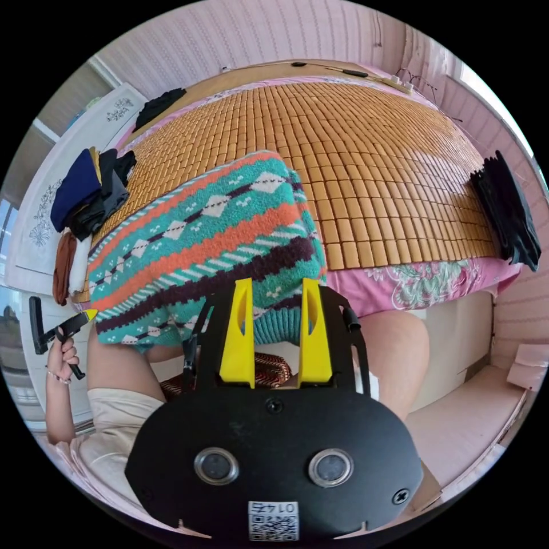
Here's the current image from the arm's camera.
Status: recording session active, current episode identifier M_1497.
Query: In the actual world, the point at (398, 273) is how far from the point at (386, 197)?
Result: Roughly 136 mm
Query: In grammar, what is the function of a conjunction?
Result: A conjunction joins words, phrases, or clauses together.
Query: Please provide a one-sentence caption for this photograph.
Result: A fisheye view shows a gripper facing a colorful patterned knit item on a bed covered with a tiled mat.
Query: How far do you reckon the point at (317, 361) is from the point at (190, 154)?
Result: Roughly 523 mm
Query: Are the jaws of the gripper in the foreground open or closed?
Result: They are open.
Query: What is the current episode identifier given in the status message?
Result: The current episode identifier is M_1497.
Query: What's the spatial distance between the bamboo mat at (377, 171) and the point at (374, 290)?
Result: Roughly 229 mm
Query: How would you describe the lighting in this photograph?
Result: The scene is brightly lit, so the objects in the room are clearly visible.
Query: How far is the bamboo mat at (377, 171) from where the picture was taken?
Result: Roughly 230 mm
